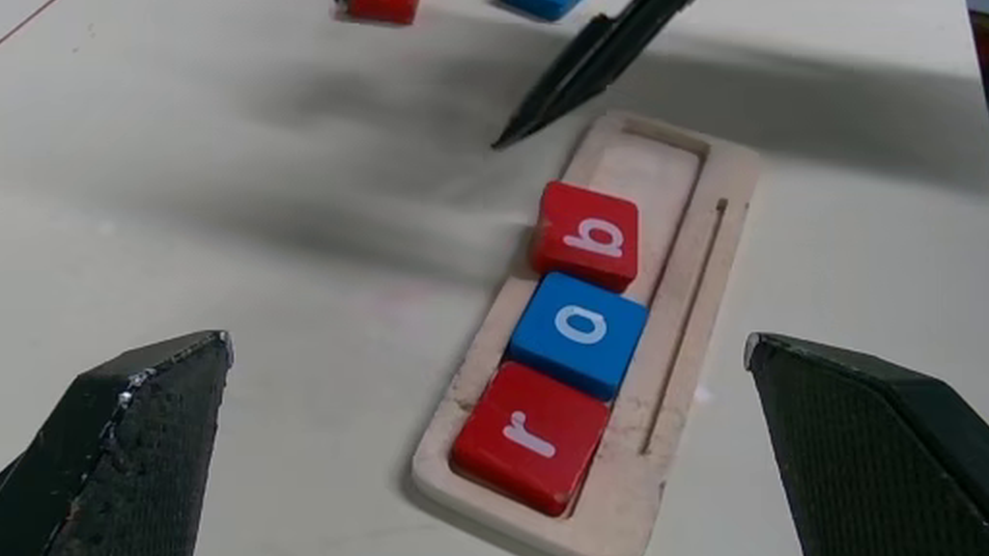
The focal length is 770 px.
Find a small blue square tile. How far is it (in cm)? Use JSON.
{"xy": [578, 331], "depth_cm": 21.8}
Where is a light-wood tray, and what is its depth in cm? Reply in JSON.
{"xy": [688, 180], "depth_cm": 27.4}
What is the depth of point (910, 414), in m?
0.07
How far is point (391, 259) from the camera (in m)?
0.25
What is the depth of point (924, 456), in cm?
6.8
